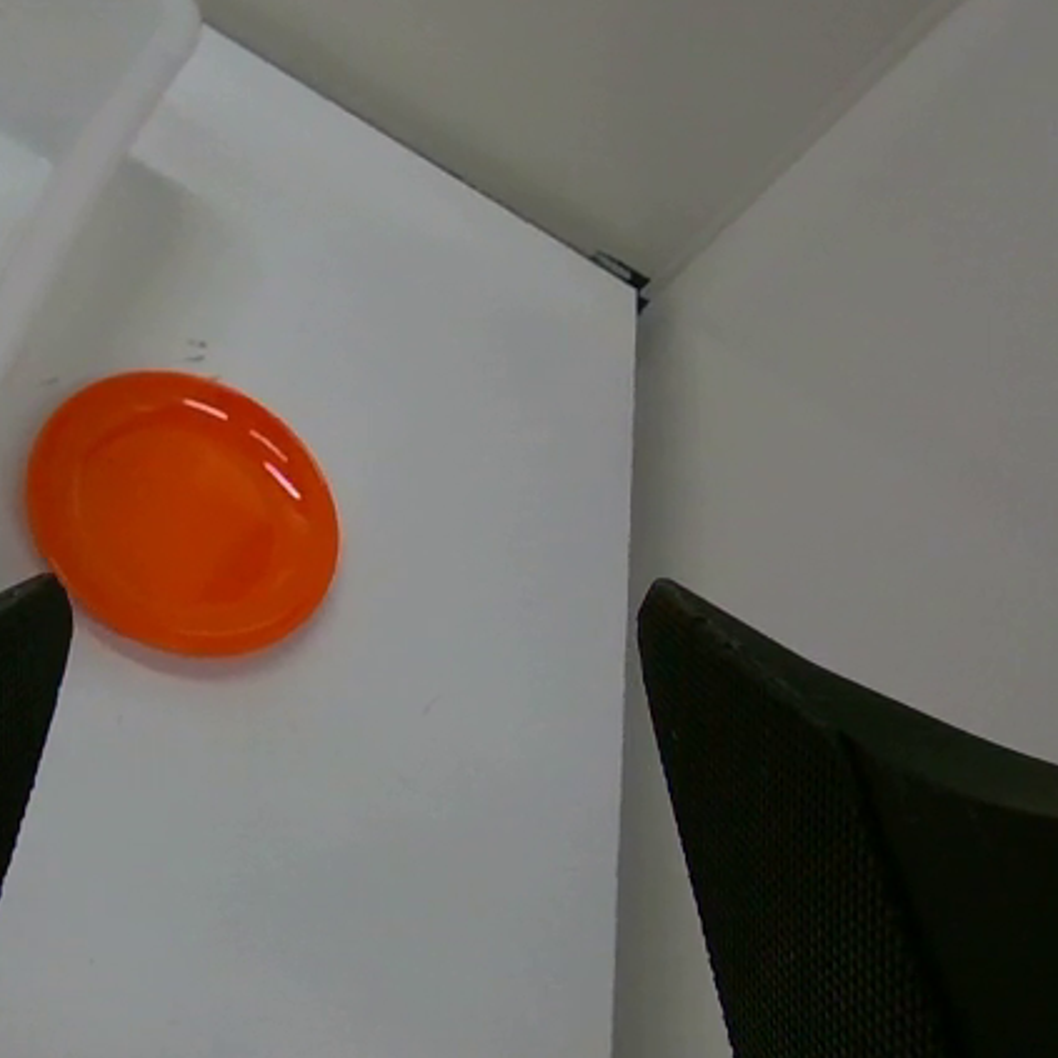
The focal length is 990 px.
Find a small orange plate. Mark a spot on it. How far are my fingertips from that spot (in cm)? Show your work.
Where the fingertips would meet: pixel (351, 597), depth ~ 14.9 cm
Small orange plate: pixel (181, 508), depth ~ 46.4 cm
Ahead = object depth - fingertip depth = 46.4 - 14.9 = 31.5 cm
Right of the fingertips ~ -9.3 cm
Down from the fingertips ~ -0.1 cm
Total distance = sqrt(ahead**2 + right**2 + down**2) = sqrt(31.5**2 + (-9.3)**2 + (-0.1)**2) = 32.8 cm
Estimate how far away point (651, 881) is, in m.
0.492
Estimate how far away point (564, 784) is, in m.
0.496
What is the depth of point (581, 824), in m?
0.488
